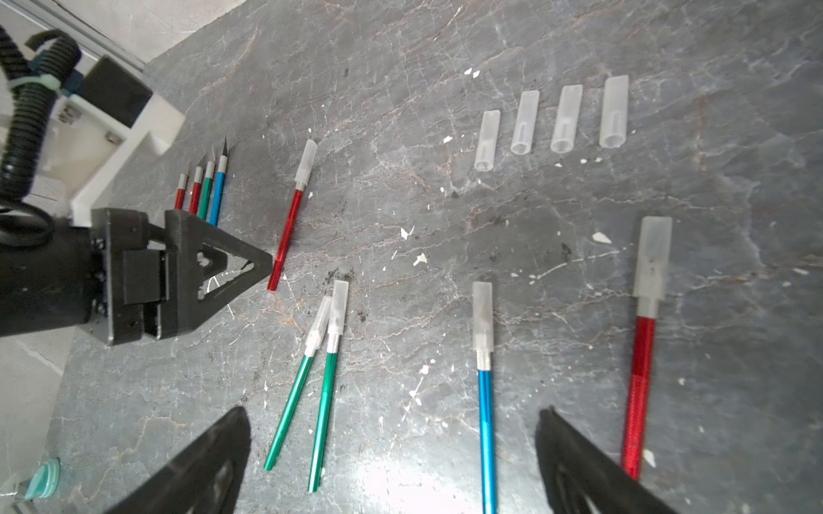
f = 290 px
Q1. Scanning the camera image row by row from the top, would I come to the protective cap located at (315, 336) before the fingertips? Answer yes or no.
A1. yes

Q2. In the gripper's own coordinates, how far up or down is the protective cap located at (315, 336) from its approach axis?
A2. down by 6.9 cm

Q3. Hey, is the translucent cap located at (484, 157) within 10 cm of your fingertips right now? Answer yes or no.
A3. no

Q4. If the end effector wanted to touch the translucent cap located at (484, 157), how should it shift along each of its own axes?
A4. right by 5.9 cm; up by 5.7 cm; forward by 14.4 cm

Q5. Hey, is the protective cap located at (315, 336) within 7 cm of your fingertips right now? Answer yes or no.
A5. no

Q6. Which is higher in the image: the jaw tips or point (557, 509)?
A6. the jaw tips

